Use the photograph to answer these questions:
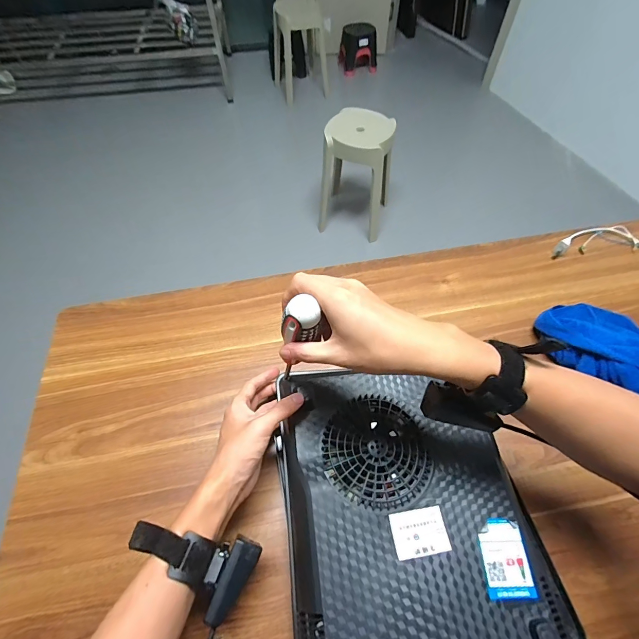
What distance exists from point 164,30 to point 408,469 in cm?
287.1

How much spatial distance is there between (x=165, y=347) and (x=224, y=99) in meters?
2.463

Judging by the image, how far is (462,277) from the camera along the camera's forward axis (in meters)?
0.611

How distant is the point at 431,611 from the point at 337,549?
9.9 centimetres

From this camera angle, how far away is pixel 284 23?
205.3 centimetres

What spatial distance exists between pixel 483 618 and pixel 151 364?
50.1 centimetres

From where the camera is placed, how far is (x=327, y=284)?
0.990 feet

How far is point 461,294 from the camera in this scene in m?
0.590

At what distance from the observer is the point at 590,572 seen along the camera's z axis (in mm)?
390

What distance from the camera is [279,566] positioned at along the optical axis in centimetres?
39.8

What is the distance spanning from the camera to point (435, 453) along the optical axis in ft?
1.312

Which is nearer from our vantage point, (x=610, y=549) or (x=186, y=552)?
(x=186, y=552)

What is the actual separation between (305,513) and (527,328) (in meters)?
0.427

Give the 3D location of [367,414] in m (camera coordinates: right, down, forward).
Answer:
(0.057, 0.114, 0.418)

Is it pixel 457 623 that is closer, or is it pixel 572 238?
pixel 457 623

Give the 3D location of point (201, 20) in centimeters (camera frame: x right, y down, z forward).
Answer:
(-70.4, -178.8, 210.2)

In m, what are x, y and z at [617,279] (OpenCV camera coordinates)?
(0.510, -0.068, 0.601)

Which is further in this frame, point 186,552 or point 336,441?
point 336,441

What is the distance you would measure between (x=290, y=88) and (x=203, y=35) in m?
0.586

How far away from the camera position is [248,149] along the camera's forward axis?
248.9 centimetres

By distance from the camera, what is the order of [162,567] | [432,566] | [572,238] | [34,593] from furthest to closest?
[572,238], [34,593], [432,566], [162,567]

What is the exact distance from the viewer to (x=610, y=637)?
1.185ft

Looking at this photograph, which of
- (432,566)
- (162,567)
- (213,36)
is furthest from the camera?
(213,36)
